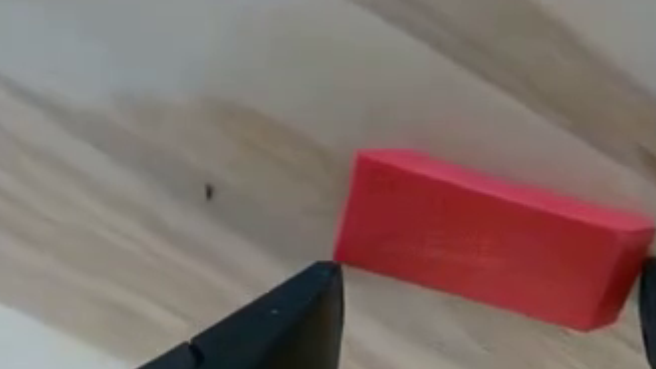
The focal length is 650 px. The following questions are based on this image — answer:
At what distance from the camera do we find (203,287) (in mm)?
126

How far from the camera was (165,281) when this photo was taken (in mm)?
128

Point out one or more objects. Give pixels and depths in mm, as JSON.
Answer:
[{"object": "red eraser", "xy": [490, 243], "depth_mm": 96}]

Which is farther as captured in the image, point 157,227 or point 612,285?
point 157,227

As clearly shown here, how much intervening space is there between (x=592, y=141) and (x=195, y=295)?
3.05 inches

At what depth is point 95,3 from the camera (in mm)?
109

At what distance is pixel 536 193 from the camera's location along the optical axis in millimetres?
98

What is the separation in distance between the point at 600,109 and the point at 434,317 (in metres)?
0.047

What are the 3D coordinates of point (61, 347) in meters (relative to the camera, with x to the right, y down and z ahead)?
(-0.053, 0.033, 0.142)

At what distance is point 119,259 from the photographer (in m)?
0.129

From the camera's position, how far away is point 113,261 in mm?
129

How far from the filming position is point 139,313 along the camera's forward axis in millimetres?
133

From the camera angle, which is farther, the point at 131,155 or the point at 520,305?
the point at 131,155

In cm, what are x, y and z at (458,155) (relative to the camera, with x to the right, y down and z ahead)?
(2.1, -0.5, 10.2)

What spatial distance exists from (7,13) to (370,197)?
0.067 m

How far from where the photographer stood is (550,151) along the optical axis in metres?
0.098

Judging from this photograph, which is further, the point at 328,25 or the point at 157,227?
the point at 157,227

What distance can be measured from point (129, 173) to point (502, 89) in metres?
0.066
